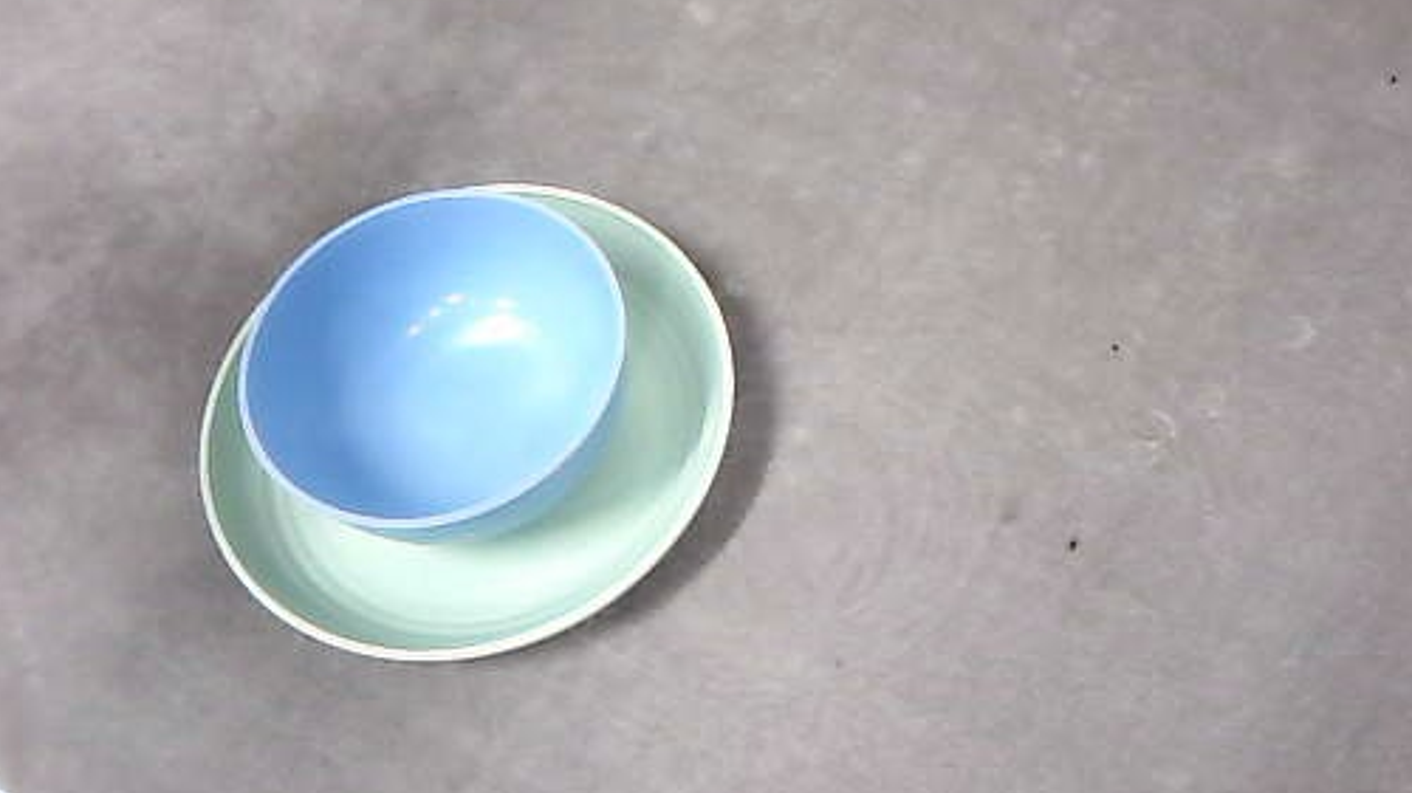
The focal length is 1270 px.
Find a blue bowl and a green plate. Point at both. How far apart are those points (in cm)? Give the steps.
Blue bowl: at (427, 376), depth ~ 48.9 cm
Green plate: at (371, 594), depth ~ 46.7 cm
Offset across the image ~ 8.5 cm
Depth offset = 48.9 - 46.7 = 2.2 cm
Straight-line distance = sqrt(offset across the image**2 + depth offset**2) = sqrt(8.5**2 + 2.2**2) = 8.8 cm
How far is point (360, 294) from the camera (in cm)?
47.2
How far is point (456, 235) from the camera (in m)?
0.471
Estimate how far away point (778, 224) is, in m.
0.514
